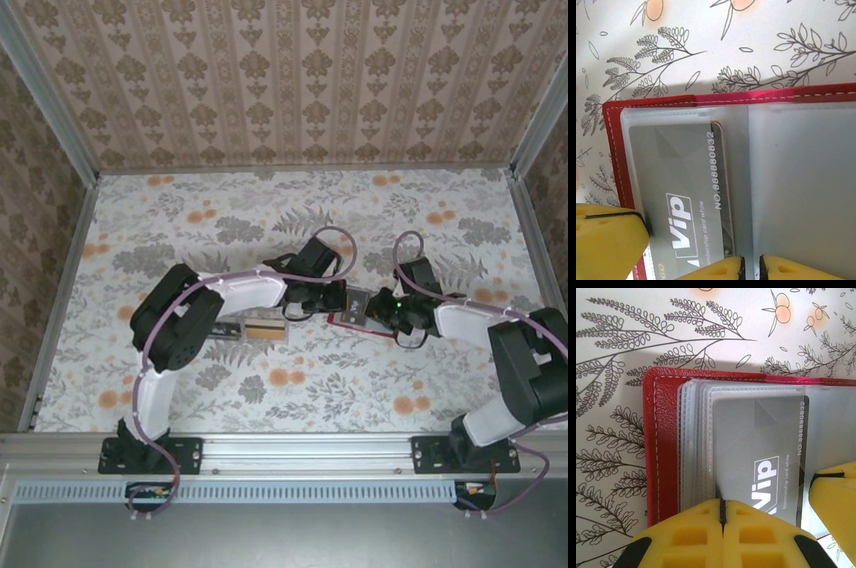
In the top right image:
Operator: Which way and how far, horizontally and vertically, to line the fingers up with the credit card at (682,187)? Measure in centimeters.
Robot: 2.7cm left, 2.0cm up
Operator: The credit card at (682,187): still ahead of the fingertips after they advance 4cm in the direction they face?
Robot: no
